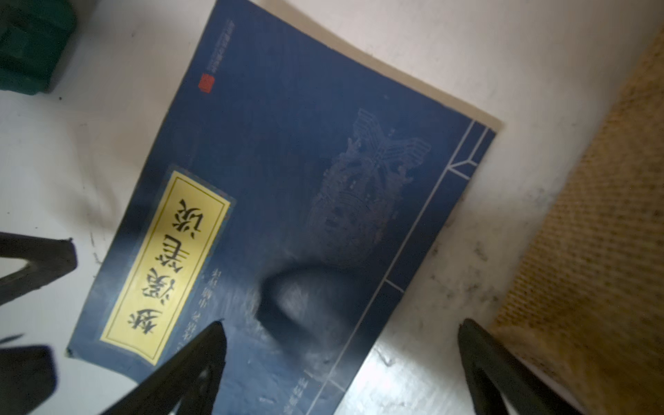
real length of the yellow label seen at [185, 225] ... 9.1 centimetres
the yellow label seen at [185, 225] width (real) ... 3.2 centimetres
